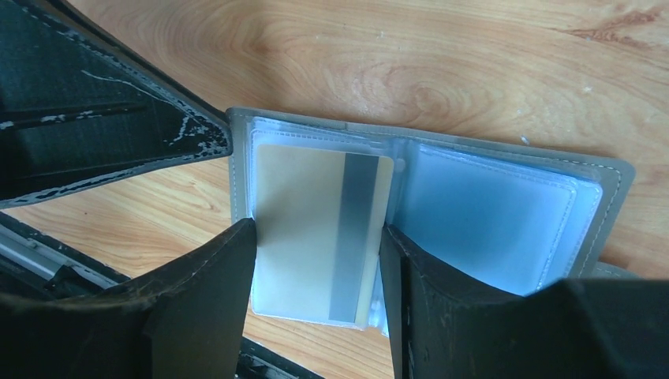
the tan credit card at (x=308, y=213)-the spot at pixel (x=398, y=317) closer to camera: The spot at pixel (x=398, y=317)
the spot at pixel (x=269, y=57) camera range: 15.9cm
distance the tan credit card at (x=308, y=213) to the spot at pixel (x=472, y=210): 6.4cm
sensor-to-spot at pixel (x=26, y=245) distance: 28.4cm
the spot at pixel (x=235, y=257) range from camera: 11.3cm
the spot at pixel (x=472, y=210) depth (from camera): 12.8cm
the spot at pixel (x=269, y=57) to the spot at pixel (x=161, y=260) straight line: 15.3cm
